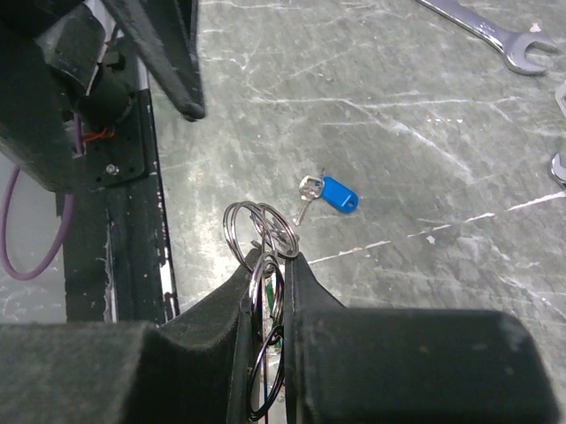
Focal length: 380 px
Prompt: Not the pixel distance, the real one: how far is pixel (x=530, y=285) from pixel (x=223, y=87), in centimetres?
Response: 37.7

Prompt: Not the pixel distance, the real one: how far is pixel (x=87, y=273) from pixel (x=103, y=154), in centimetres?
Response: 13.6

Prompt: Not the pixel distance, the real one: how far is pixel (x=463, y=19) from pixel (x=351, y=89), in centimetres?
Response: 14.5

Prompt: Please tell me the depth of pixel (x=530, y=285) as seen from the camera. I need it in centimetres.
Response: 33.0

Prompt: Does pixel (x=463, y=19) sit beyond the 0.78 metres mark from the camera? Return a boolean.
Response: false

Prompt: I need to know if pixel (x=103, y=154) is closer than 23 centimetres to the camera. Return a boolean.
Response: false

